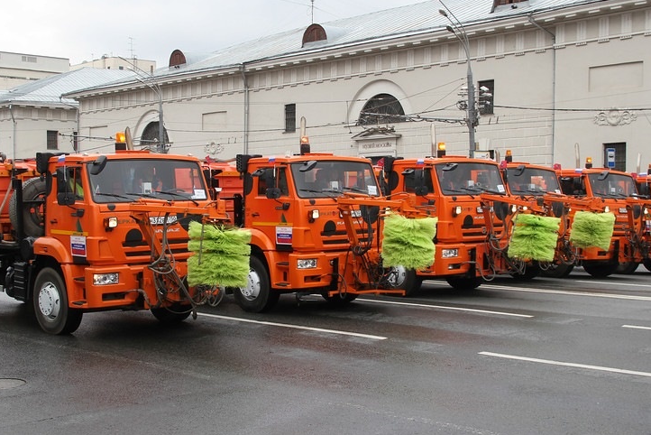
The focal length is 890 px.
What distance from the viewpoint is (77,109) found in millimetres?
63761

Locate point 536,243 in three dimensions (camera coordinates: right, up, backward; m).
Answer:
(3.85, -0.47, -16.19)

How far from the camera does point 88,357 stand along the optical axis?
10.4 m

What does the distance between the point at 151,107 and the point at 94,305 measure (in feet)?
150

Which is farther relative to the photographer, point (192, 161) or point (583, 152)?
point (583, 152)

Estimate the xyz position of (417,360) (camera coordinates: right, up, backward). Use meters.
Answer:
(1.05, -1.62, -9.98)

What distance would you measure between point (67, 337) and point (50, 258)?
1.10 m

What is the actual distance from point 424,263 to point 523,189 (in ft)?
20.8

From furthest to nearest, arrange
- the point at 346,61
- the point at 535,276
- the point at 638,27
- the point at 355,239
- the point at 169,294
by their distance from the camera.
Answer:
the point at 346,61, the point at 638,27, the point at 535,276, the point at 355,239, the point at 169,294

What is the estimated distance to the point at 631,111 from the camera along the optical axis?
3460cm

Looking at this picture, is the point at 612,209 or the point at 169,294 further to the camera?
the point at 612,209

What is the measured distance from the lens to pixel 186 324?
13008 mm

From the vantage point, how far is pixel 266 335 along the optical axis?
39.2 ft

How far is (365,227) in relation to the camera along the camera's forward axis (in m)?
14.3

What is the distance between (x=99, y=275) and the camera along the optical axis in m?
11.2

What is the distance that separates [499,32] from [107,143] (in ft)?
101

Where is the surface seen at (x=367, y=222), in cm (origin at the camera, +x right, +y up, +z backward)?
(68, -8, -1430)

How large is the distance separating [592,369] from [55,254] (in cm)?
690

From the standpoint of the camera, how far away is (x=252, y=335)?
39.2 ft

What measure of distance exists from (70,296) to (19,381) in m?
2.44

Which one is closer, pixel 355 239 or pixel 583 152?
pixel 355 239

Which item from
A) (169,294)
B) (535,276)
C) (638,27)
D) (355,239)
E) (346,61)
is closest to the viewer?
(169,294)

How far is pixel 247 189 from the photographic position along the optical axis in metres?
15.0
